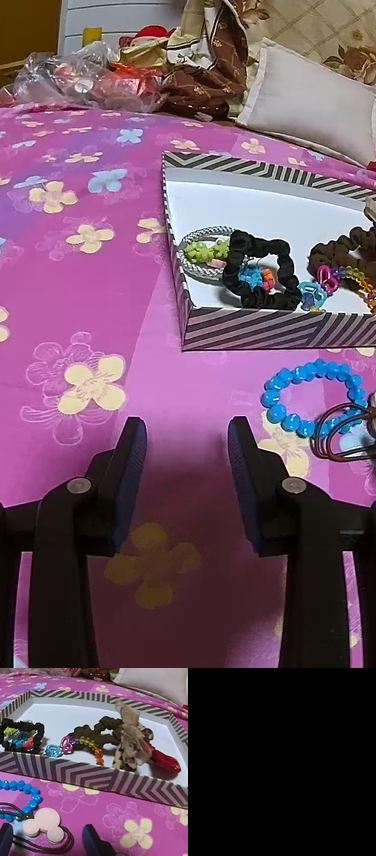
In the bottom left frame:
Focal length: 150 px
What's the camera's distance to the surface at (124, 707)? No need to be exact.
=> 8 in.
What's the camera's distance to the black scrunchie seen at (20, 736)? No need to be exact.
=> 8 in.
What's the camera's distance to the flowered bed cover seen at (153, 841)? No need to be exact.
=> 5 in.
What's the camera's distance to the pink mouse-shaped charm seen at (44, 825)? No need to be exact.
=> 5 in.
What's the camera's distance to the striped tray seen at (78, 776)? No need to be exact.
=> 6 in.
